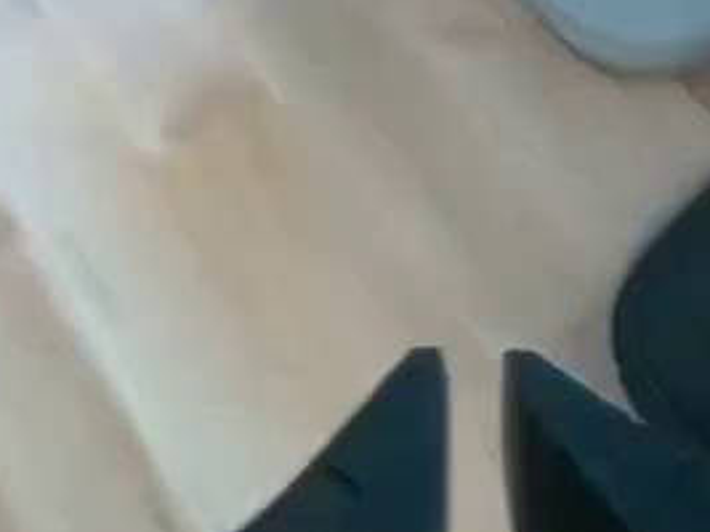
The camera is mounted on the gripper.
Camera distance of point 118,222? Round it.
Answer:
roughly 27 cm
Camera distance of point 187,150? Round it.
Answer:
roughly 27 cm
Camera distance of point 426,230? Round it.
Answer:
roughly 24 cm
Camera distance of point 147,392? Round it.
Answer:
roughly 25 cm
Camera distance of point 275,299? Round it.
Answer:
roughly 25 cm
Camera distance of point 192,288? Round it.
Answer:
roughly 26 cm
